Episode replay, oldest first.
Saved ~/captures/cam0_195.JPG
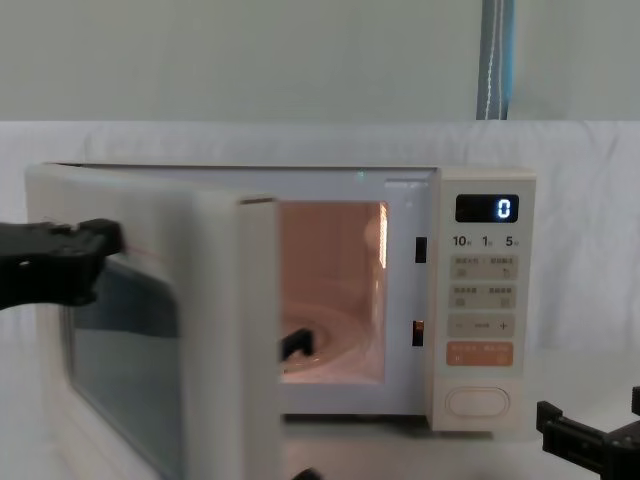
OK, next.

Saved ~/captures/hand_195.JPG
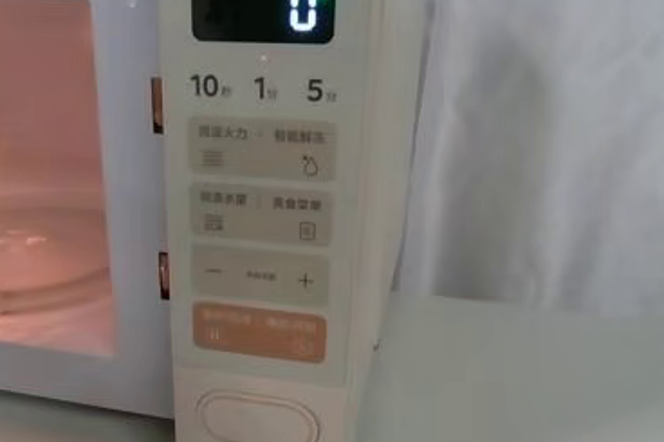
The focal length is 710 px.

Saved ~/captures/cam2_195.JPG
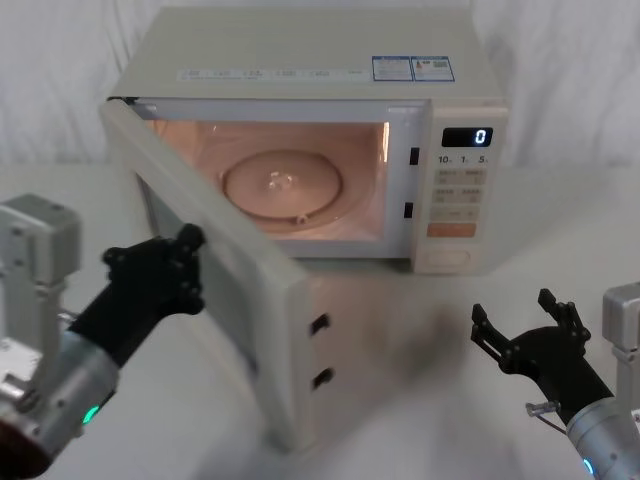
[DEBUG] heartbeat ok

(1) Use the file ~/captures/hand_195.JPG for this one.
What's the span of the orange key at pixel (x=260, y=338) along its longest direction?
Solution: 0.059 m
